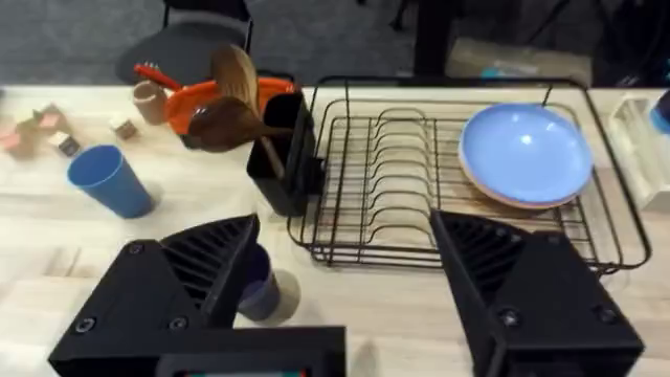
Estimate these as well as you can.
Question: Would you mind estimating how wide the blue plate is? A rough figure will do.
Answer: 0.18 m

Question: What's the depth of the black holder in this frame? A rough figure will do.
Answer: 0.54 m

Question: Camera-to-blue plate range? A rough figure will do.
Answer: 0.56 m

